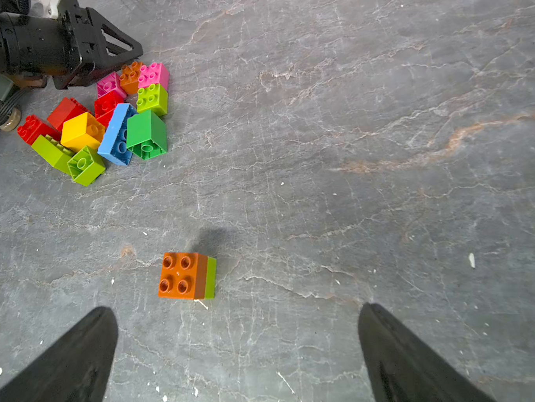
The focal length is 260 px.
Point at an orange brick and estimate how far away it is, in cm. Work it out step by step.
Location: (183, 266)
Endpoints: (161, 273), (205, 277)
Size in the image = sqrt((205 - 161)^2 + (277 - 273)^2) = 44 px
Actual size: about 3.6 cm
Depth = focal length * actual size / size in the image = 260 * 3.6 / 44 = 21.3 cm
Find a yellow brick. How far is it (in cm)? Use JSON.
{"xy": [81, 129], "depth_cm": 32.3}
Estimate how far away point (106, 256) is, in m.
0.280
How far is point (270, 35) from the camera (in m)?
0.325
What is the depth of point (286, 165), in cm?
25.3
